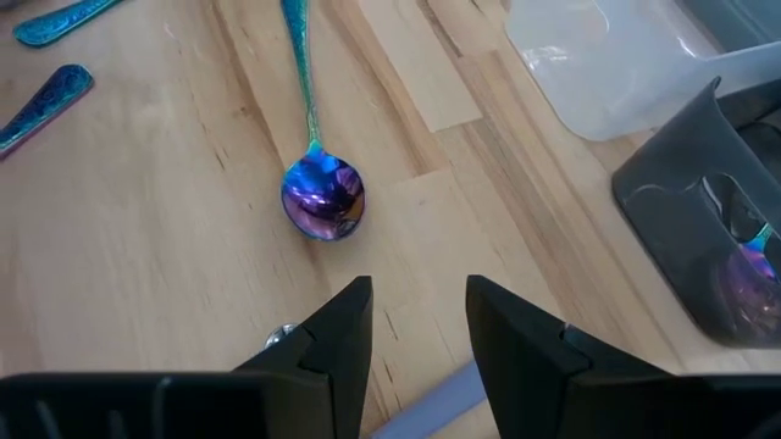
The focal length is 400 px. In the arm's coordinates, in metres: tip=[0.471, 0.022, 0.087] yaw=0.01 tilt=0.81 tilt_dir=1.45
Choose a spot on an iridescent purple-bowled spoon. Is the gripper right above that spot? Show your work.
Iridescent purple-bowled spoon: at (323, 196)
Where the gripper would land: (383, 342)
Error right in the image ~ -0.033 m
Error up in the image ~ 0.062 m
Image right, in the arm's axes = (cos(yaw), sin(yaw)) = (cos(0.01), sin(0.01)) = (1.000, 0.010)
Image up, in the arm's axes = (-sin(yaw), cos(yaw)) = (-0.010, 1.000)
Move = error right * image right + error up * image up = -0.033 * (1.000, 0.010) + 0.062 * (-0.010, 1.000) = (-0.034, 0.062) m
Target = tip + move = (0.471, 0.022) + (-0.034, 0.062) = (0.437, 0.084) m
Distance to move = sqrt((-0.034)**2 + 0.062**2) = 0.071 m
Lined up (within 0.02 m)? 0.071 >= 0.02, so no
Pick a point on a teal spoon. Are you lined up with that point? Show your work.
Teal spoon: at (46, 28)
Where the gripper would land: (383, 342)
Error right in the image ~ -0.201 m
Error up in the image ~ 0.171 m
Image right, in the arm's axes = (cos(yaw), sin(yaw)) = (cos(0.01), sin(0.01)) = (1.000, 0.010)
Image up, in the arm's axes = (-sin(yaw), cos(yaw)) = (-0.010, 1.000)
Move = error right * image right + error up * image up = -0.201 * (1.000, 0.010) + 0.171 * (-0.010, 1.000) = (-0.203, 0.169) m
Target = tip + move = (0.471, 0.022) + (-0.203, 0.169) = (0.268, 0.191) m
Distance to move = sqrt((-0.203)**2 + 0.169**2) = 0.264 m
Lined up (within 0.02 m)? 0.264 >= 0.02, so no
